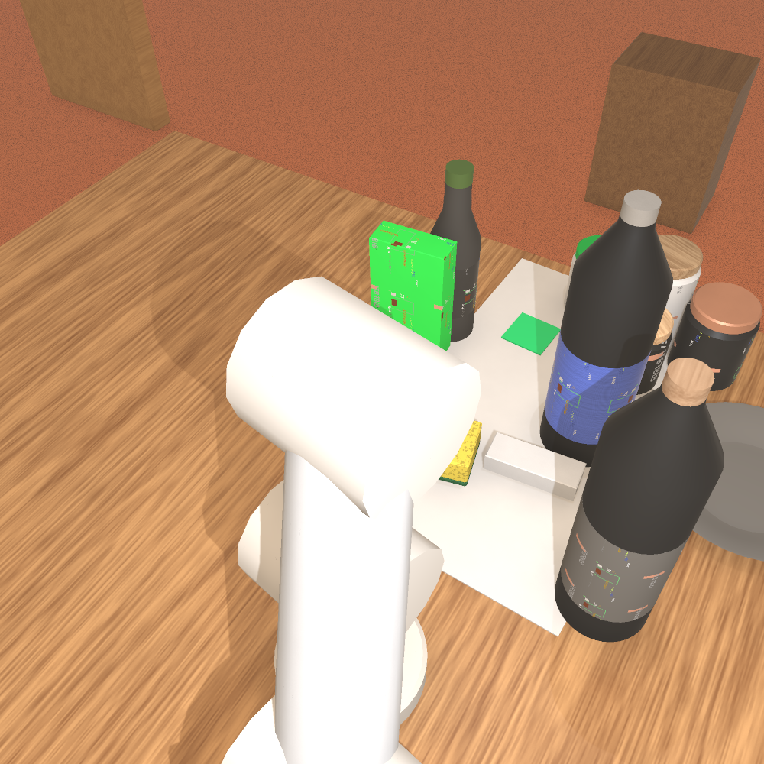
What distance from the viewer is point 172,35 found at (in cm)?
368.8

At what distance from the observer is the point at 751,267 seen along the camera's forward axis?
8.107 feet

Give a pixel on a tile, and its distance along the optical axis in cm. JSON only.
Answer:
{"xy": [531, 333], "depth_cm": 98.8}

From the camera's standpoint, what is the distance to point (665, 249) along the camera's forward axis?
882mm

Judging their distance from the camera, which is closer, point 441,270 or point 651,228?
point 651,228

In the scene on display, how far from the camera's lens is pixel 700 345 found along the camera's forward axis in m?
0.873

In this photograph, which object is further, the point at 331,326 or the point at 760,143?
the point at 760,143

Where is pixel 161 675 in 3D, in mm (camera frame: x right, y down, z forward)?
(-198, 264, 703)

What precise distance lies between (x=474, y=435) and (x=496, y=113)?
2.601m

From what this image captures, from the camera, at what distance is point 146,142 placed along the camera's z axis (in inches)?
119.69

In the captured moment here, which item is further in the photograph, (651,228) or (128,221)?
(128,221)

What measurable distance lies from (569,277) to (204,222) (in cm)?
54.2

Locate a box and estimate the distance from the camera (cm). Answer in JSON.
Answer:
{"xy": [414, 280], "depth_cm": 88.0}

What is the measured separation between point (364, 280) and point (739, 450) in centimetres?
51.2

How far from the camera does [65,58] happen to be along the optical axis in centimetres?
309.9

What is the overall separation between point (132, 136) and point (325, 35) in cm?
113.3

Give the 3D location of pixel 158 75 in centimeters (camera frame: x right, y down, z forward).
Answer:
(-85.3, -117.0, 299.0)

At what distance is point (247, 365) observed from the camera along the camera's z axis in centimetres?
43.8

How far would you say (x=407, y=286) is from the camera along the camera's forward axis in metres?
0.891
